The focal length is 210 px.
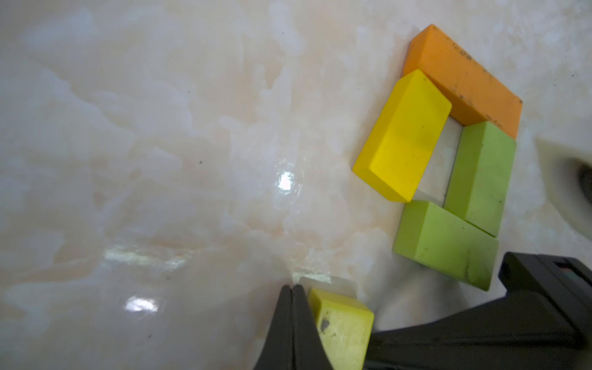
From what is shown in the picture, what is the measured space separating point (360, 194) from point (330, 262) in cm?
3.7

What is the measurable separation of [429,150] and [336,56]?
0.07 m

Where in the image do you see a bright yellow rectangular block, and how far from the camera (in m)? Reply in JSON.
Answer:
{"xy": [400, 137], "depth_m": 0.103}

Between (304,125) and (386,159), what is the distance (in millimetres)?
42

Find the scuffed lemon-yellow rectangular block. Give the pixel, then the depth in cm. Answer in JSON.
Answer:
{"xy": [341, 326], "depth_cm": 8.6}

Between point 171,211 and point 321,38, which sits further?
point 321,38

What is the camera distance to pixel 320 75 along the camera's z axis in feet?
0.35

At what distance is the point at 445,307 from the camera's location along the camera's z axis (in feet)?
0.42

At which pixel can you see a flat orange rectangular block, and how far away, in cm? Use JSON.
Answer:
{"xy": [464, 80], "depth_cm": 11.9}

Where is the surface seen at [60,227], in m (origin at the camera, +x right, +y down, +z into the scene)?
(-0.083, 0.016, 0.074)

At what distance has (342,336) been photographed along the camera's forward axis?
0.09 metres

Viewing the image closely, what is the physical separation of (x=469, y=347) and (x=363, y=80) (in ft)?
0.41

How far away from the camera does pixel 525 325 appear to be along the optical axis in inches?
3.34

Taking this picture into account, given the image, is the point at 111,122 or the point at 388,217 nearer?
the point at 111,122

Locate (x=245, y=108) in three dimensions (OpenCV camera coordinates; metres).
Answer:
(-0.022, -0.031, 0.095)

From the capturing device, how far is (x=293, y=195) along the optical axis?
100 mm

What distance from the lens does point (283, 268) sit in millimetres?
98

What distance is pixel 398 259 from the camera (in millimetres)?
118

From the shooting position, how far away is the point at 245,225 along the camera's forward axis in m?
0.09

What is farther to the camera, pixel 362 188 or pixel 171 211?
pixel 362 188
